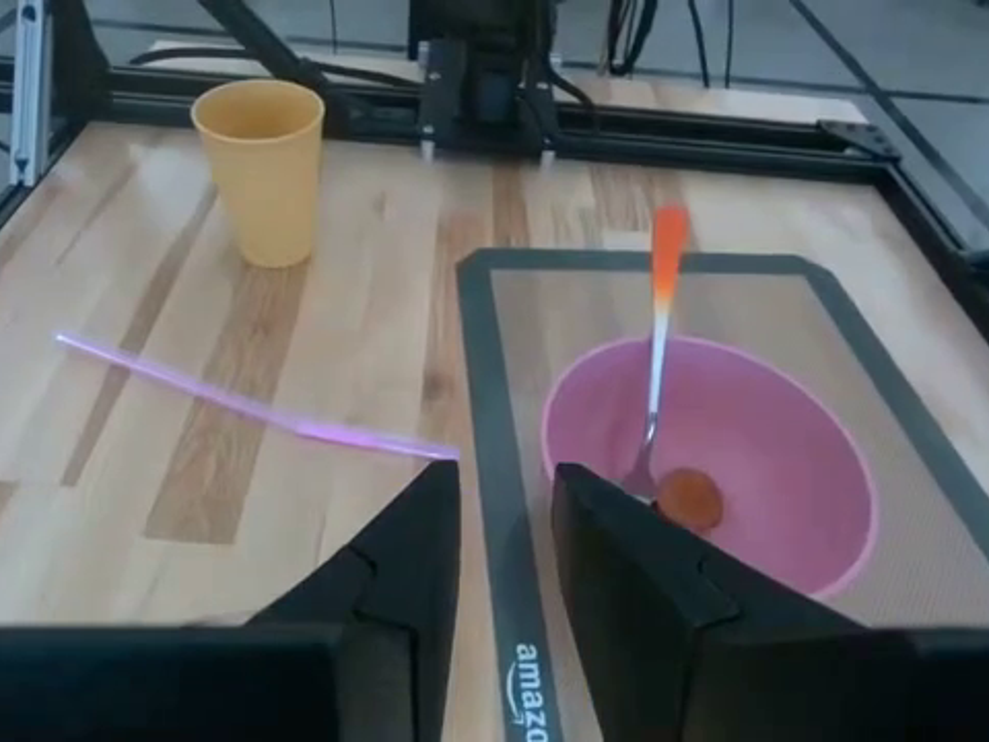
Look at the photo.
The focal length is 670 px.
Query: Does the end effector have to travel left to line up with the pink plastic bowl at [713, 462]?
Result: no
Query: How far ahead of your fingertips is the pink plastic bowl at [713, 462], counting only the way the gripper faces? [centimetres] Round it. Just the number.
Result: 23
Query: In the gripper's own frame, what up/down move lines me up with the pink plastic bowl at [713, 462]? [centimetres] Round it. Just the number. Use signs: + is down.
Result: 12
